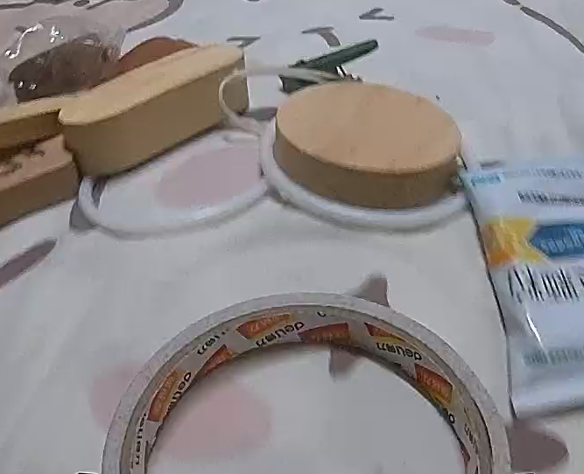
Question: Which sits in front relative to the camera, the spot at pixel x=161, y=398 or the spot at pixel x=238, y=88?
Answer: the spot at pixel x=161, y=398

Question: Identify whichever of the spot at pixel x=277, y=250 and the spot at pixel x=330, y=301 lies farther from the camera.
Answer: the spot at pixel x=277, y=250

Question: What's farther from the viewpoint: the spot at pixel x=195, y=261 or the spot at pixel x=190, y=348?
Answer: the spot at pixel x=195, y=261

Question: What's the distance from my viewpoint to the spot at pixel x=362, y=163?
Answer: around 16.9 centimetres

